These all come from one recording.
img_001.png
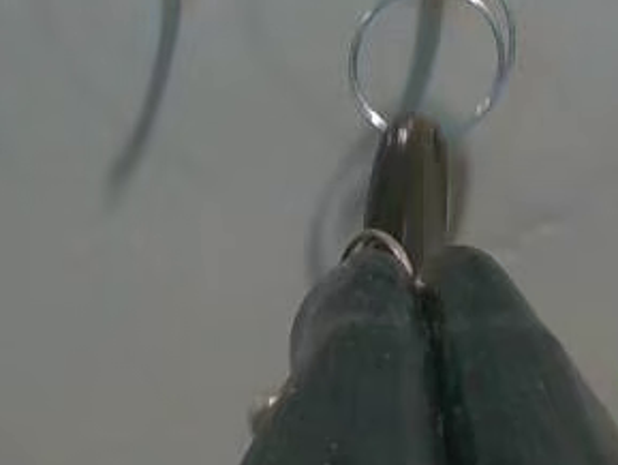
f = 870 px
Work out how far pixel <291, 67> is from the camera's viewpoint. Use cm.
~17 centimeters
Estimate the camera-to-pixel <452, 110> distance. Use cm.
~16 centimeters
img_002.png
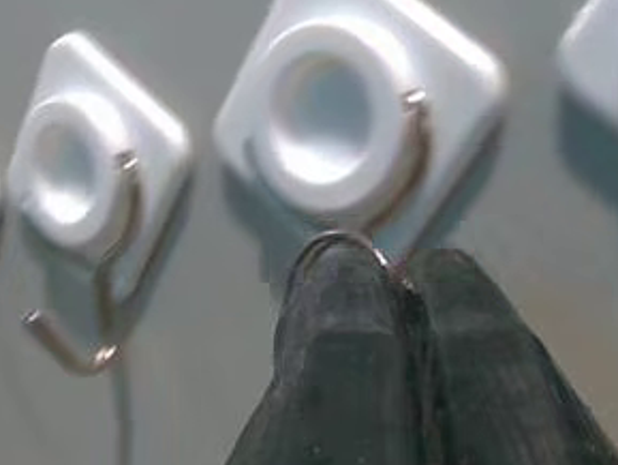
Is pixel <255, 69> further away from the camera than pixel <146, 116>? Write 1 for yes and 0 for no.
0
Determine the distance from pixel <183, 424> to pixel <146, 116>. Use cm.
~6 centimeters
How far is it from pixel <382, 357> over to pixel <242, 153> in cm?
~8 centimeters
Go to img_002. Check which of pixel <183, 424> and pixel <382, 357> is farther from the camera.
Pixel <183, 424>
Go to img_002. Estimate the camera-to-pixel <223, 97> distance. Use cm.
~15 centimeters
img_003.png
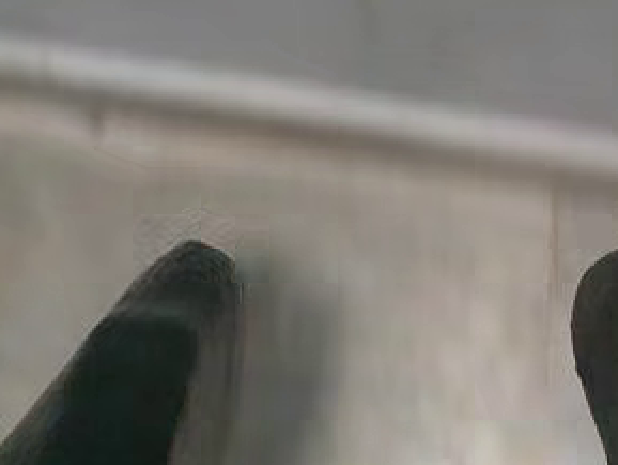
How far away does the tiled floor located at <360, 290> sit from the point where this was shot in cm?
~67 centimeters
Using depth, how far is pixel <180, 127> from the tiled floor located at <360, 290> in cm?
~20 centimeters
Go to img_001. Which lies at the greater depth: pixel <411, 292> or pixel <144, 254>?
Pixel <144, 254>
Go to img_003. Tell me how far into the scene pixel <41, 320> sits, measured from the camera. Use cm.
~67 centimeters
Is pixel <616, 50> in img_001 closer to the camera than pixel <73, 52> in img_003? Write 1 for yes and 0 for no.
1
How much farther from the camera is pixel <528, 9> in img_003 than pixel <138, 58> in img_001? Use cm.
27 centimeters
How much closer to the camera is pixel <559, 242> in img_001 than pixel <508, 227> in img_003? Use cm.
53 centimeters
